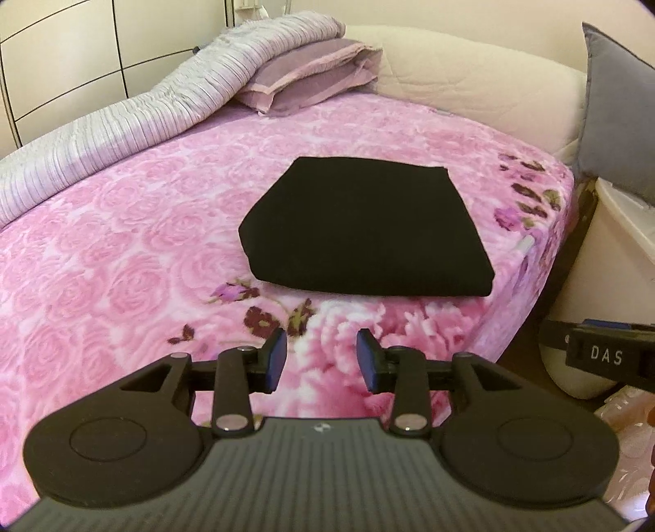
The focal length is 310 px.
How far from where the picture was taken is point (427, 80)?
789 mm

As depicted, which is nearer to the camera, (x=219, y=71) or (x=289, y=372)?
(x=289, y=372)

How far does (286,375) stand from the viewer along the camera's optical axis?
239 millimetres

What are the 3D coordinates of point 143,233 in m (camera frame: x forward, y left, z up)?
(0.419, 0.276, 0.048)

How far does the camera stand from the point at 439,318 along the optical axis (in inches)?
10.97

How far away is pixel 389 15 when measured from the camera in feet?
2.985

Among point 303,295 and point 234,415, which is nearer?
point 234,415

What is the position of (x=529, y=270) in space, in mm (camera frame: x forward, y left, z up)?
(400, -325, -10)

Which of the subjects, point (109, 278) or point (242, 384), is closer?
point (242, 384)

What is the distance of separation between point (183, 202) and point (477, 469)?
531mm

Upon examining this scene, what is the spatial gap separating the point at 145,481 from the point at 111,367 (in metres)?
0.275

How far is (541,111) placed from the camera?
0.569 metres

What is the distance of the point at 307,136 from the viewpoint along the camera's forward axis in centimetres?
67.2

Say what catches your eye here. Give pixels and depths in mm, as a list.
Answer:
- mauve pillow (307, 74): 814 mm
- pink rose-patterned bed cover (123, 254): 382 mm
- rolled striped grey quilt (123, 123): 633 mm
- black garment (364, 229): 320 mm

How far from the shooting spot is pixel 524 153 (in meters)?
0.573

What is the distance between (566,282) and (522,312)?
0.382 metres

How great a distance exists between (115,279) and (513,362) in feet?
3.241

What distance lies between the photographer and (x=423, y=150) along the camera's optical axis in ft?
1.923
